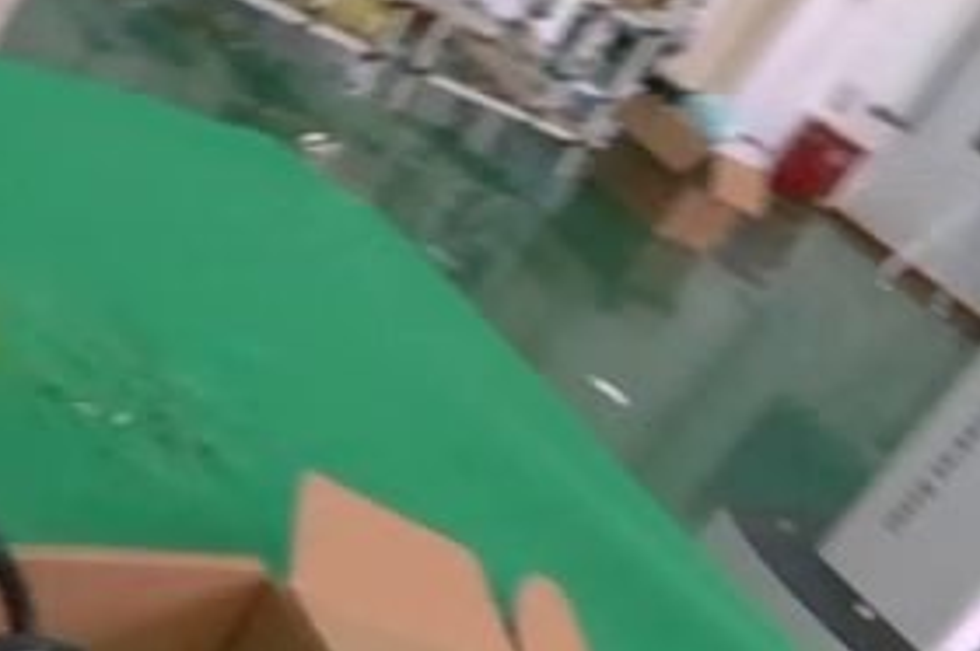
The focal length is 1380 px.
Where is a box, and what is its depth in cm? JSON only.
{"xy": [694, 190], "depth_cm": 549.9}
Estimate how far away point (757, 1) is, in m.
6.45
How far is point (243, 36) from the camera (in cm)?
477.0
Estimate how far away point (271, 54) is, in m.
4.78
